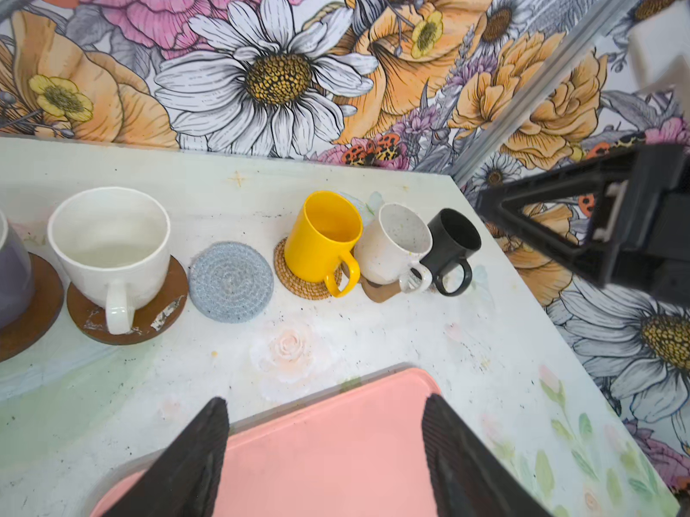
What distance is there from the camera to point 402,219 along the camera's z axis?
46.0cm

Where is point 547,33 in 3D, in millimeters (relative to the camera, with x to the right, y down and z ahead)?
(393, -411, 580)

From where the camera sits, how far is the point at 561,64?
62.6 centimetres

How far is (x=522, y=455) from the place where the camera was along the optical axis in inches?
16.85

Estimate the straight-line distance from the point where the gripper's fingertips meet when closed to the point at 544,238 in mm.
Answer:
156

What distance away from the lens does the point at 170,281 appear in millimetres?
324

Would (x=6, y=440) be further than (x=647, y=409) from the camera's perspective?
No

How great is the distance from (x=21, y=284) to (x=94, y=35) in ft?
0.922

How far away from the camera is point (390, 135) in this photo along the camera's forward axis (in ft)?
2.086

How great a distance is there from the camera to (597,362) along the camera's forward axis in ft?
2.107

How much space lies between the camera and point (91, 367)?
262mm

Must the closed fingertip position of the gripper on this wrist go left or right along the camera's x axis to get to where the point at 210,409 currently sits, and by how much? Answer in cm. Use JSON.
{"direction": "left", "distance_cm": 3.3}

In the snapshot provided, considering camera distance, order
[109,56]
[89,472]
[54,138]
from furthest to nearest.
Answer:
[54,138] → [109,56] → [89,472]

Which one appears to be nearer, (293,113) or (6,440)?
(6,440)

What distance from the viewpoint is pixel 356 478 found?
0.315m

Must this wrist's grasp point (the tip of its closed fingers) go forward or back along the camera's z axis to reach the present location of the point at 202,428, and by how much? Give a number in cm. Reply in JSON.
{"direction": "back", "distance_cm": 1.7}

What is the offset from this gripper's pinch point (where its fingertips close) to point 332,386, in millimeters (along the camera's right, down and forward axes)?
(-10, 97, 262)

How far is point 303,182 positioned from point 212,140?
0.169 metres

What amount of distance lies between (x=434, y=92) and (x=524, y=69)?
0.709ft

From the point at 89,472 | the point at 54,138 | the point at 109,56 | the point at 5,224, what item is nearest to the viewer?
the point at 5,224

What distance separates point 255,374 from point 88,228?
0.210 m

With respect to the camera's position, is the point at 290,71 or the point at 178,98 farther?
the point at 290,71

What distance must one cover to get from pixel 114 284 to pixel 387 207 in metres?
0.337

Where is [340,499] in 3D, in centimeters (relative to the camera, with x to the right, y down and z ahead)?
(-0.6, 22.5, 29.8)

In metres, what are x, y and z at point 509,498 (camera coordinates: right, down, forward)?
(0.033, 0.045, 0.063)

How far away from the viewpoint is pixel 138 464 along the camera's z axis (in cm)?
24.5

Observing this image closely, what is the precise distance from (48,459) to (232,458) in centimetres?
14.2
